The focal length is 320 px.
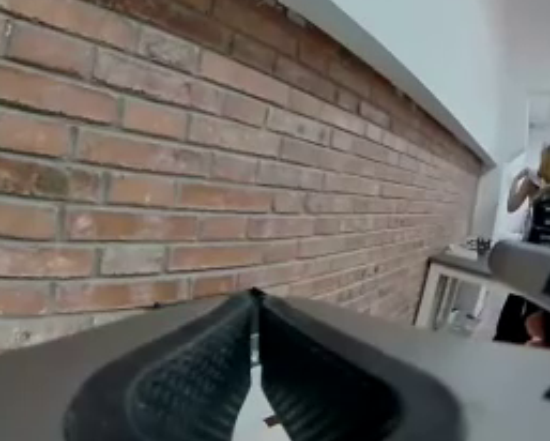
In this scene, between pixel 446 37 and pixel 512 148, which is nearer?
pixel 446 37

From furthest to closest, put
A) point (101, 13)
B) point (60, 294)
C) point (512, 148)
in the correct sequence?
point (512, 148) → point (60, 294) → point (101, 13)

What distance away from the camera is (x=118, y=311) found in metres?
0.524

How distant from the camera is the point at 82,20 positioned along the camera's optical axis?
347 millimetres

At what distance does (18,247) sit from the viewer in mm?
382

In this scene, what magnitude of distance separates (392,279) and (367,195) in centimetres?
53.8

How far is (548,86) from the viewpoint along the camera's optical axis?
2.328m

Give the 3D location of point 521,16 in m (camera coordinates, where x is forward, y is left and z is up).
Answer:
(2.330, -2.488, 1.835)

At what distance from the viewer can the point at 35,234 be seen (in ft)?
1.299

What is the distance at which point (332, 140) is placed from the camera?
2.769 feet

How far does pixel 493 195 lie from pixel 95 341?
324.0 cm

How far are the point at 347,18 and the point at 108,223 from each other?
592mm

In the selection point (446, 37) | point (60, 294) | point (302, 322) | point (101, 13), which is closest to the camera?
point (302, 322)

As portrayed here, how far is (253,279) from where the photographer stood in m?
0.748

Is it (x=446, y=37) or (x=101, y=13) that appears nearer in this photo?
(x=101, y=13)

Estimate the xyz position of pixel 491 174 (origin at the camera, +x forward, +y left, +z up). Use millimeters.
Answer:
(2606, -1930, 325)

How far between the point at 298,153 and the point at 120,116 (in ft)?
1.416

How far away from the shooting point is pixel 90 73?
15.09 inches

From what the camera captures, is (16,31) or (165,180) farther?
(165,180)

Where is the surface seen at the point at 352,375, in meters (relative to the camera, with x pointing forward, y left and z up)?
(0.078, -0.018, -0.038)

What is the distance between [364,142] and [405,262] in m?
0.756

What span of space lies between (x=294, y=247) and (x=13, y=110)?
662mm

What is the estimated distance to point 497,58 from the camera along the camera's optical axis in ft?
6.635
